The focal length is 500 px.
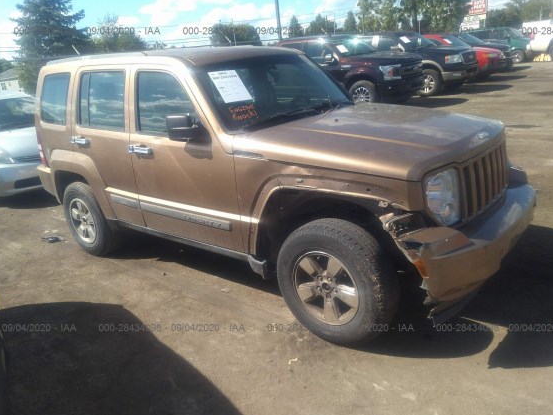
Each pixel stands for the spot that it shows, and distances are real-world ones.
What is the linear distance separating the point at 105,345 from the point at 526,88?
15.3 meters

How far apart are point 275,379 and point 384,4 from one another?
107 ft

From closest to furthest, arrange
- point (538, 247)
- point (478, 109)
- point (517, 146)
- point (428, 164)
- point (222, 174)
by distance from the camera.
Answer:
point (428, 164) < point (222, 174) < point (538, 247) < point (517, 146) < point (478, 109)

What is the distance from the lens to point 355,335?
322cm

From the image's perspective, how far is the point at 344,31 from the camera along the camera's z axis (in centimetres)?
3406

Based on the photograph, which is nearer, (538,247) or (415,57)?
(538,247)

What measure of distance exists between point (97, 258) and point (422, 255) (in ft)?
12.0

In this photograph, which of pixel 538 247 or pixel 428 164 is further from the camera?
pixel 538 247

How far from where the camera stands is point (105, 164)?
179 inches

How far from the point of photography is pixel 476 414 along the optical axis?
106 inches

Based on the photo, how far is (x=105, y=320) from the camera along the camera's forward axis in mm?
3966

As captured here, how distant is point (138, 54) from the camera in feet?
14.2

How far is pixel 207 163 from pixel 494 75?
63.7ft

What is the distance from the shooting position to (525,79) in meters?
17.6

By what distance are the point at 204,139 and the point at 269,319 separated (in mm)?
1439

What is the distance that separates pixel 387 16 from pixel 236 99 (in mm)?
31013

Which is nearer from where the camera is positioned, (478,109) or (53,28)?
(478,109)

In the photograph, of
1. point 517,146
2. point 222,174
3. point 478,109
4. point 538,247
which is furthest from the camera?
point 478,109

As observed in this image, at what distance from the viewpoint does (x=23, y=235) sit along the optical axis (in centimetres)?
612

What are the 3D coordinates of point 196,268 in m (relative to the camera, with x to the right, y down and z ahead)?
(-0.77, 0.59, 4.78)

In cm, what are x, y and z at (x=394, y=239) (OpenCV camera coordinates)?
(67, 18, 286)

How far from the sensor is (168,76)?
3.96m

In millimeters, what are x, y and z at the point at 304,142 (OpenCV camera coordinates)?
(183, -426, 3283)
